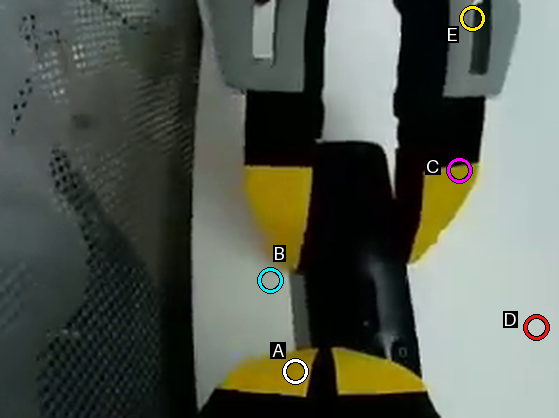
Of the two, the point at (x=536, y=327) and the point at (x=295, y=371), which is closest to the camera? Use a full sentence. Of the point at (x=536, y=327) and the point at (x=295, y=371), the shallower in depth is the point at (x=295, y=371).
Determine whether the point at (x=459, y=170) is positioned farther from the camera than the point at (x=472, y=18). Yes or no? Yes.
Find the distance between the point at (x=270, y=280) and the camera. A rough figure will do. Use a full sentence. The distance between the lens and the point at (x=270, y=280) is 0.15 metres.
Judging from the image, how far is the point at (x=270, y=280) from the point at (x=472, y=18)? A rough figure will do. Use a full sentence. The distance from the point at (x=270, y=280) to the point at (x=472, y=18) is 0.12 metres.
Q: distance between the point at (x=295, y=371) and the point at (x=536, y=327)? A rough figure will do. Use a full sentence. Between the point at (x=295, y=371) and the point at (x=536, y=327), the distance is 0.12 metres.
